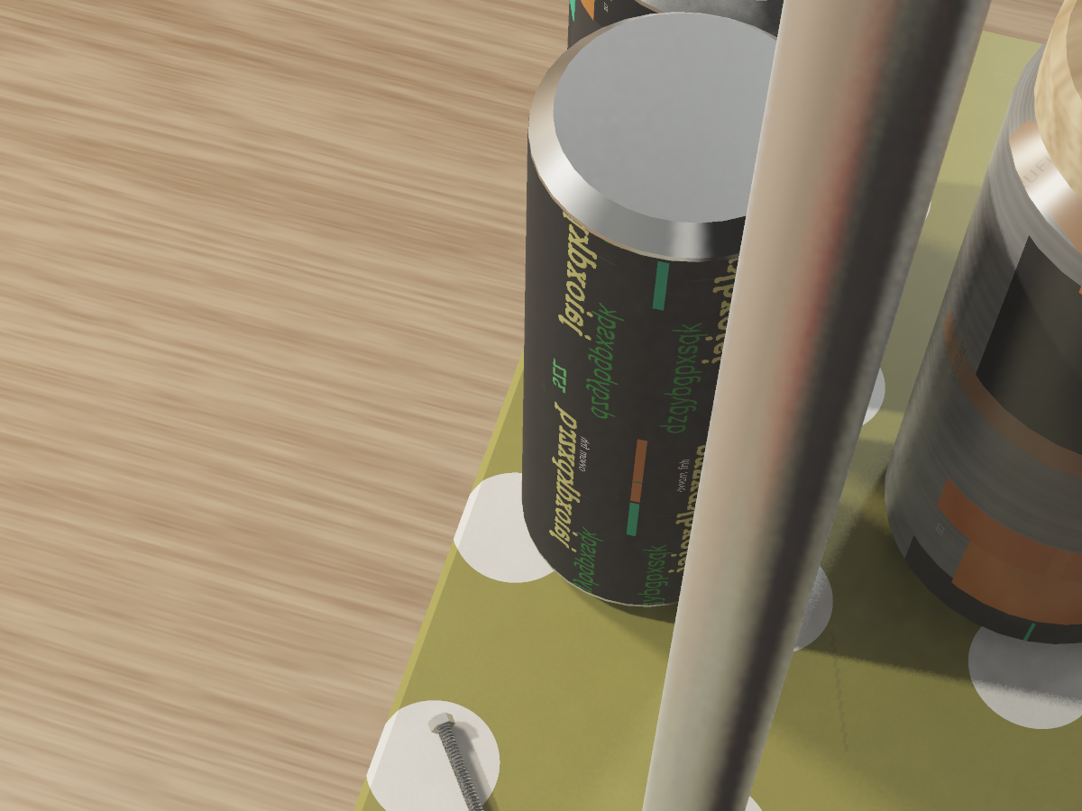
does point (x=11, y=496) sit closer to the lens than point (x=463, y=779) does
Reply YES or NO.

NO

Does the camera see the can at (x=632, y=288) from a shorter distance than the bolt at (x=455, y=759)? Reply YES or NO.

YES

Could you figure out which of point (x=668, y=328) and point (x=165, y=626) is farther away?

point (x=165, y=626)

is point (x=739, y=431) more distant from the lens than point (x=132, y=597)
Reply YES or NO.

NO

